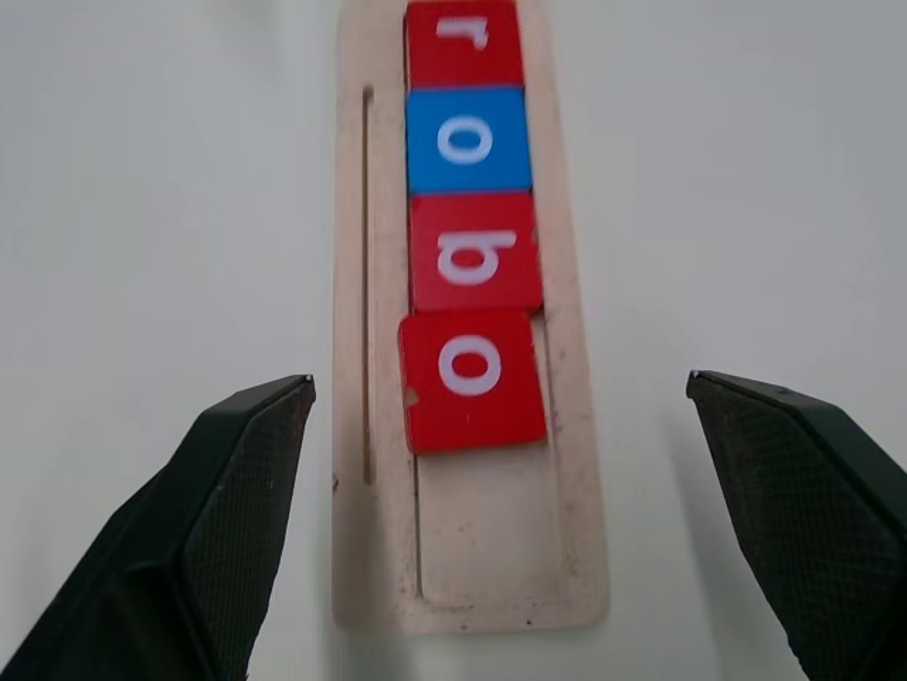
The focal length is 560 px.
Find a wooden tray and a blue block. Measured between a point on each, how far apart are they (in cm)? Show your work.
Wooden tray: at (483, 539), depth ~ 12.1 cm
Blue block: at (468, 141), depth ~ 14.4 cm
Offset across the image ~ 9.5 cm
Depth offset = 14.4 - 12.1 = 2.3 cm
Distance = sqrt(offset across the image**2 + depth offset**2) = sqrt(9.5**2 + 2.3**2) = 9.8 cm
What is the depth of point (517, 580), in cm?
11.9
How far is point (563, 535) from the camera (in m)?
0.122
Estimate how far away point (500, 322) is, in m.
0.126
